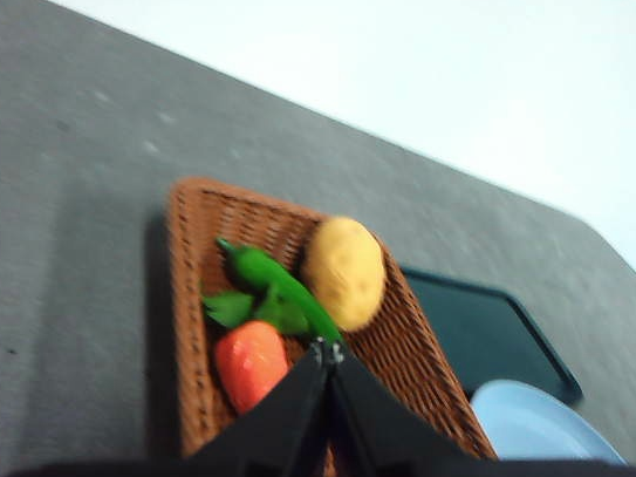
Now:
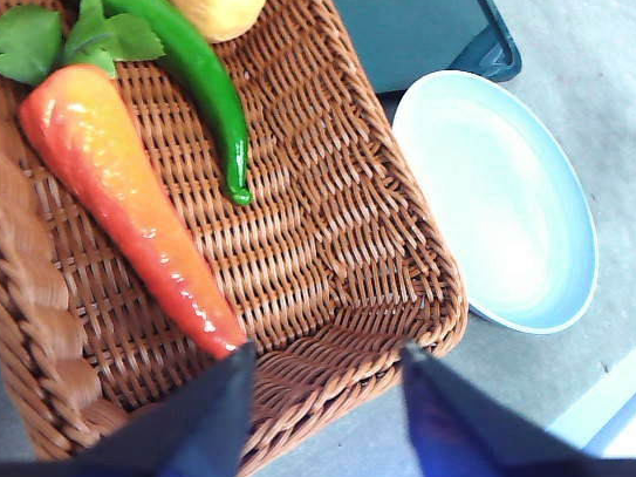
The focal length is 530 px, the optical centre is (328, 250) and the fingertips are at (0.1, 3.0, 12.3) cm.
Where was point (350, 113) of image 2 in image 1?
[435, 385]
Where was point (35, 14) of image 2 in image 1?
[238, 295]
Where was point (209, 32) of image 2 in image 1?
[339, 322]
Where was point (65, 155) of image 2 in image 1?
[239, 372]
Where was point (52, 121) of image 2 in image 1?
[238, 348]
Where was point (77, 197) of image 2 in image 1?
[237, 407]
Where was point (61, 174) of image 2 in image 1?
[231, 388]
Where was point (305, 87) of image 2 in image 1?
[400, 367]
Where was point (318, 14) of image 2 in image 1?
[413, 319]
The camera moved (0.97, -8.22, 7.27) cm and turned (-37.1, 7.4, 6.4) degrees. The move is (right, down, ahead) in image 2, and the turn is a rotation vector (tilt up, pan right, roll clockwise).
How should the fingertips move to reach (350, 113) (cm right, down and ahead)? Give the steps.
Match in image 1: (435, 385)
Lens distortion: small
Corrected for the turn = (435, 385) rotated by (37.1, -7.4, -6.4) degrees = (361, 18)
Parallax in y = 18 − 113 = -95 px
Pixels from centre = 18 − 250 = -232 px
Depth = (focal length × move down − pixels from centre × move ahead) / parallax = (530 × (-8.22) − (-232) × 7.27) / (-95) = (-4356.6 − (-1686.64)) / (-95) = -2669.96 / (-95) = 28.1 cm
Right of the camera = (x − centre x) × depth / focal length = (350 − 328) × 28.1 / 530 = 1.2 cm
Down from the camera = (y − centre y) × depth / focal length = (113 − 250) × 28.1 / 530 = -7.3 cm
Offset = (right, down, depth) − fingertips = (1.2, -7.3, 28.1) − (0.1, 3.0, 12.3) = (1.1, -10.3, 15.8) cm
Between the fingers? no
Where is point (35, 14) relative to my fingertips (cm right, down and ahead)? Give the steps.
Match in image 1: (238, 295)
Lens distortion: small
Corrected for the turn = (238, 295) rotated by (37.1, -7.4, -6.4) degrees = (125, -71)
Parallax in x = 125 − 35 = 90 px
Pixels from centre = 125 − 328 = -203 px
Depth = (focal length × move right − pixels from centre × move ahead) / parallax = (530 × 0.97 − (-203) × 7.27) / 90 = (514.1 − (-1475.81)) / 90 = 1989.91 / 90 = 22.1 cm
Right of the camera = (x − centre x) × depth / focal length = (35 − 328) × 22.1 / 530 = -12.2 cm
Down from the camera = (y − centre y) × depth / focal length = (14 − 250) × 22.1 / 530 = -9.8 cm
Offset = (right, down, depth) − fingertips = (-12.2, -9.8, 22.1) − (0.1, 3.0, 12.3) = (-12.3, -12.8, 9.8) cm
Between the fingers? no
